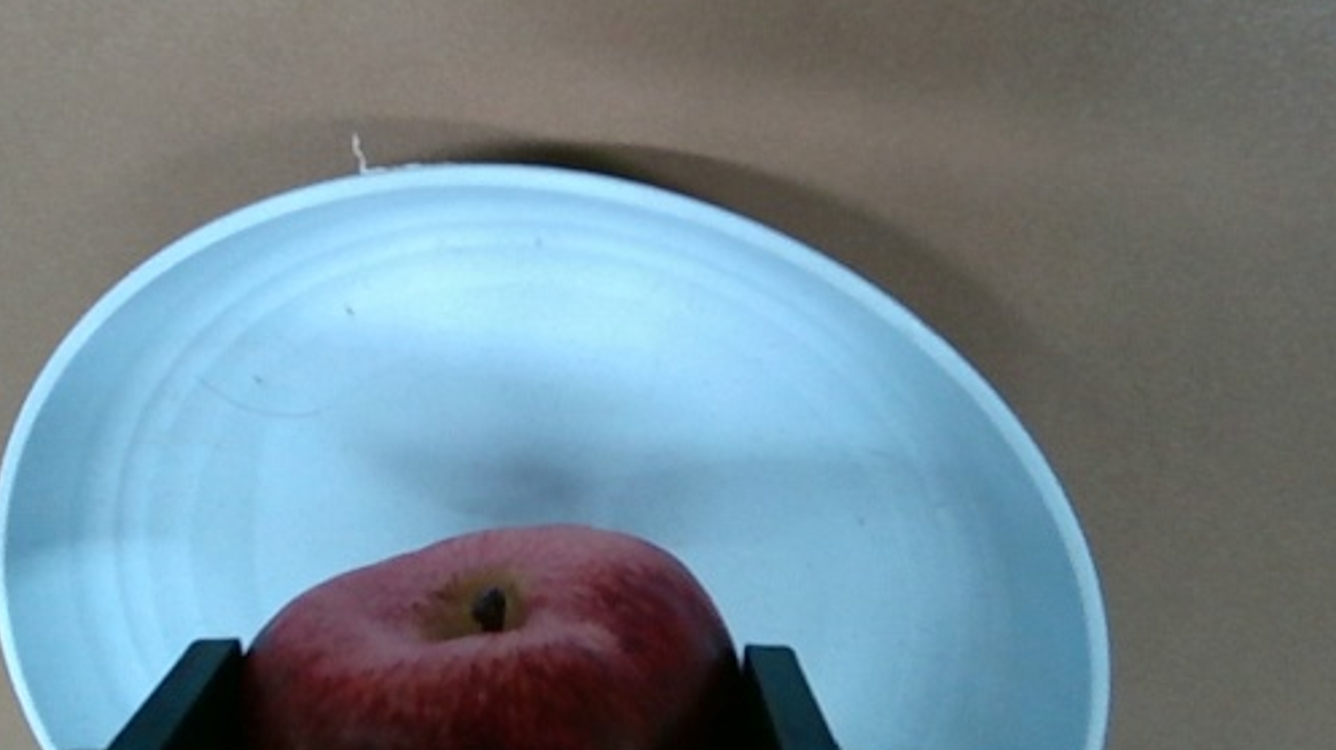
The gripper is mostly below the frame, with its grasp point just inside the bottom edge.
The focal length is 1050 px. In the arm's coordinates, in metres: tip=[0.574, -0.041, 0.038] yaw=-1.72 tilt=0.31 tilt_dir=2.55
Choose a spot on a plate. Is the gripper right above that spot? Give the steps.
Plate: pixel (549, 385)
Going straight down, the gripper lands at: (532, 570)
Offset right in the picture: about 0.006 m
Offset up in the picture: about 0.042 m
Picture right, in the arm's axes = (cos(yaw), sin(yaw)) = (cos(-1.72), sin(-1.72)) = (-0.149, -0.989)
Picture up, in the arm's axes = (-sin(yaw), cos(yaw)) = (0.989, -0.149)
Move = offset right * picture right + offset up * picture up = 0.006 * (-0.149, -0.989) + 0.042 * (0.989, -0.149) = (0.041, -0.012) m
New position = tip + move = (0.574, -0.041) + (0.041, -0.012) = (0.615, -0.053) m
Length of the move = sqrt(0.041^2 + (-0.012)^2) = 0.043 m
Lined up (within 0.02 m)? 0.043 >= 0.02, so no
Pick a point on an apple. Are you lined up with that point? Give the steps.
Apple: pixel (487, 732)
Going straight down, the gripper lands at: (532, 570)
Offset right in the picture: about 0.007 m (measured parallel to the ground, though from here the point appears left of the landing spot)
Offset up in the picture: about 0.026 m (measured parallel to the ground, though from here the point appears below the landing spot)
Picture right, in the arm's axes = (cos(yaw), sin(yaw)) = (cos(-1.72), sin(-1.72)) = (-0.149, -0.989)
Picture up, in the arm's axes = (-sin(yaw), cos(yaw)) = (0.989, -0.149)
Move = offset right * picture right + offset up * picture up = 0.007 * (-0.149, -0.989) + 0.026 * (0.989, -0.149) = (0.025, -0.011) m
New position = tip + move = (0.574, -0.041) + (0.025, -0.011) = (0.599, -0.052) m
Length of the move = sqrt(0.025^2 + (-0.011)^2) = 0.027 m
Lined up (within 0.02 m)? 0.027 >= 0.02, so no
